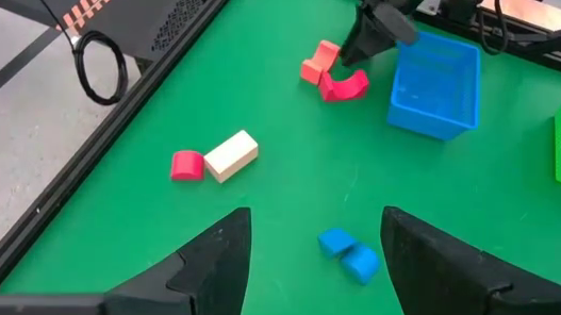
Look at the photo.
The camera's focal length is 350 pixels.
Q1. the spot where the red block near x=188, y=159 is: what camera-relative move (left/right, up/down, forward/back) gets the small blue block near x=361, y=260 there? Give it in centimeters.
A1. Left by 19.6 centimeters; up by 11.0 centimeters; forward by 3.5 centimeters

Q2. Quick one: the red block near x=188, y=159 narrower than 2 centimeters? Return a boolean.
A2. False

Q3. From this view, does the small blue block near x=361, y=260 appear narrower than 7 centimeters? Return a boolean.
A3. True

